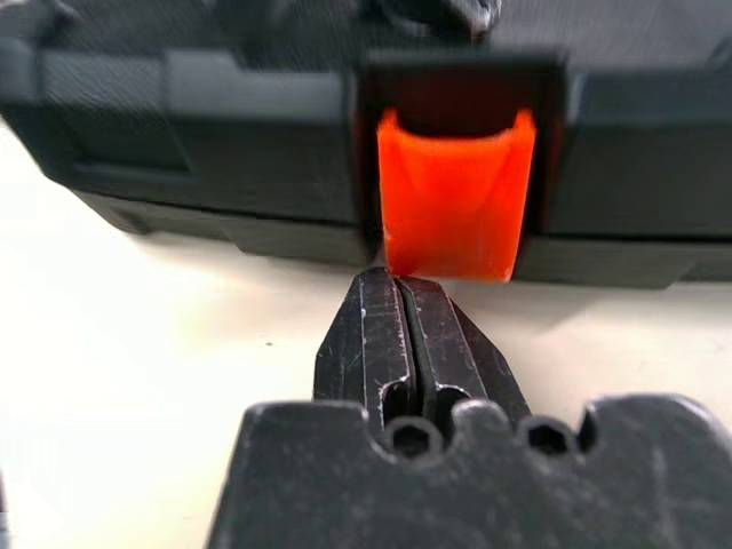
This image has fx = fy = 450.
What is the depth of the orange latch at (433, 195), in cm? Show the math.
Actual size ≈ 2.5 cm
Opposite edges: (381, 195), (525, 195)
Size in the image = 525 - 381 = 144 px
Distance = focal length · actual size / size in the image = 450 · 2.5 / 144 = 7.8 cm
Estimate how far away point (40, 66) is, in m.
0.091
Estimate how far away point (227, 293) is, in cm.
12.1
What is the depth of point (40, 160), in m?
0.103
